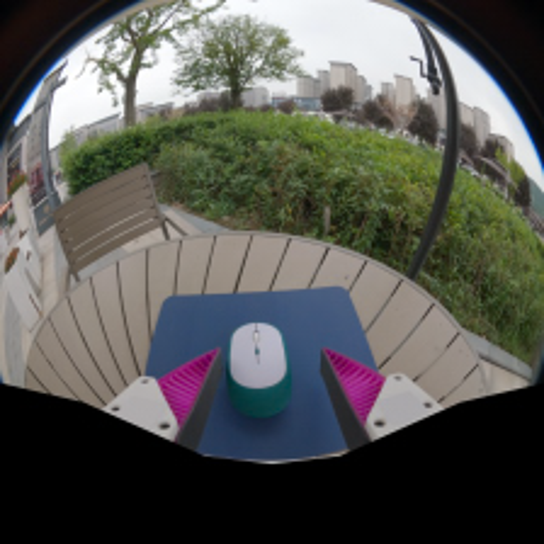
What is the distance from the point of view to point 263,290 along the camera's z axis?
28.9 cm

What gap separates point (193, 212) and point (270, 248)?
6.364 ft

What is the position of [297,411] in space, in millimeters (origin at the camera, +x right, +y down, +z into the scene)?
(24, 132, 167)

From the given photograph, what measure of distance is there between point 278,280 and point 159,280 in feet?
0.613

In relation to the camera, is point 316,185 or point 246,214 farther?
point 246,214

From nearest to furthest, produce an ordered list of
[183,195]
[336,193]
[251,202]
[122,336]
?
1. [122,336]
2. [336,193]
3. [251,202]
4. [183,195]

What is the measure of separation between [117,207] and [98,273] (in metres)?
0.470

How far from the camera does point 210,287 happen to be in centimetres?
29.3

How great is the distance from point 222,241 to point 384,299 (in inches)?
11.46

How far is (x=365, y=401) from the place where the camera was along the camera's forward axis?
0.081 metres

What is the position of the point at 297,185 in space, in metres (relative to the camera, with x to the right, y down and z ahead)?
(0.186, -0.631, 1.477)

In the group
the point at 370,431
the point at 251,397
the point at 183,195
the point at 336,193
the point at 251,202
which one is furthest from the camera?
the point at 183,195

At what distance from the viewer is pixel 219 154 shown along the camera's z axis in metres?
1.952

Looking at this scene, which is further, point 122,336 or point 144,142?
point 144,142

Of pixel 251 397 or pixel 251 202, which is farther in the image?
pixel 251 202

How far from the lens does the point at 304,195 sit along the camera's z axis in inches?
58.72

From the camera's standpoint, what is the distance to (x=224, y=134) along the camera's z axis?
217.5 cm

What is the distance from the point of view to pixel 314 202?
1490 mm

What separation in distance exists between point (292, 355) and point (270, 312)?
6.5 centimetres

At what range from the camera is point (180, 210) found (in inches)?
81.62

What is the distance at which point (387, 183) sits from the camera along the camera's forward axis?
1.073 meters

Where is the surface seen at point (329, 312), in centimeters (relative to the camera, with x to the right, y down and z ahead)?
(7.1, 5.1, 25.8)

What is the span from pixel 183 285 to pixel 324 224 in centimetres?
132.0
